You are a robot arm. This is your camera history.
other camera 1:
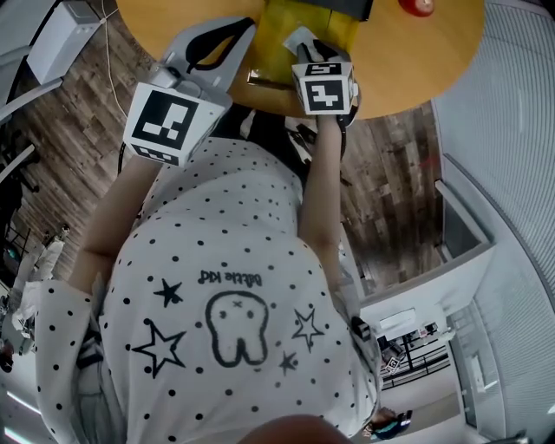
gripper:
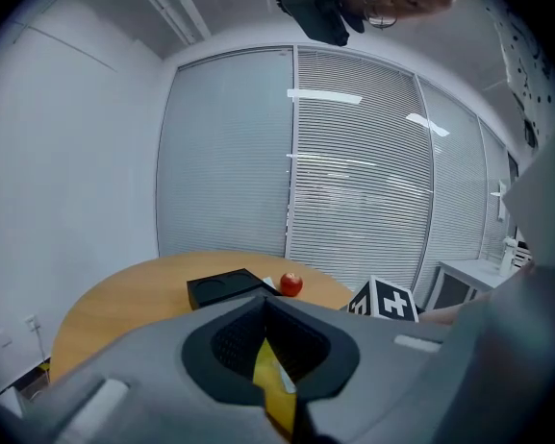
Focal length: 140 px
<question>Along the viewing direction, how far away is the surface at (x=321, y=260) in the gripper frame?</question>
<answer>approximately 94.4cm</answer>
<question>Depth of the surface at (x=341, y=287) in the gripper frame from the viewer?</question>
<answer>approximately 57.0cm</answer>
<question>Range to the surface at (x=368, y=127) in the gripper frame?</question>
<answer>approximately 83.2cm</answer>
